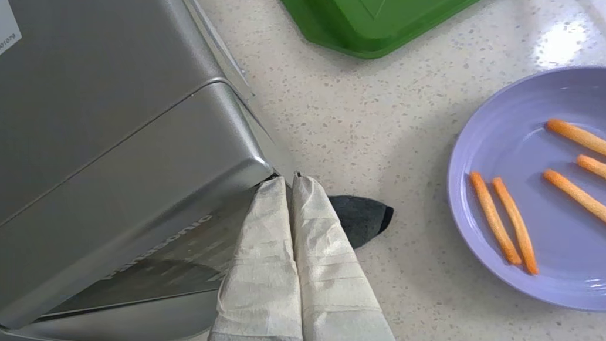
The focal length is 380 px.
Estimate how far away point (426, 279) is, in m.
0.340
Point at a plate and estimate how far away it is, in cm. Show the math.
Pixel: (517, 271)
Opposite edges: (534, 75), (534, 297)
Apparent size = 297 − 75 = 222 px
Actual size ≈ 18.7 cm
Distance from the camera = focal length × actual size ÷ apparent size = 380 × 18.7 ÷ 222 = 32.0 cm
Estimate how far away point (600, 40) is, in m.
0.338
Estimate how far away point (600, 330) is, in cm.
30.2
